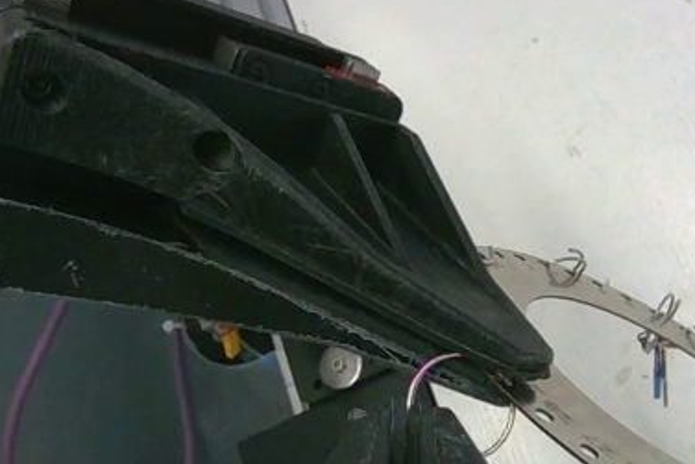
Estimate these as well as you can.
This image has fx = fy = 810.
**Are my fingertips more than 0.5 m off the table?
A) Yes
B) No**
B

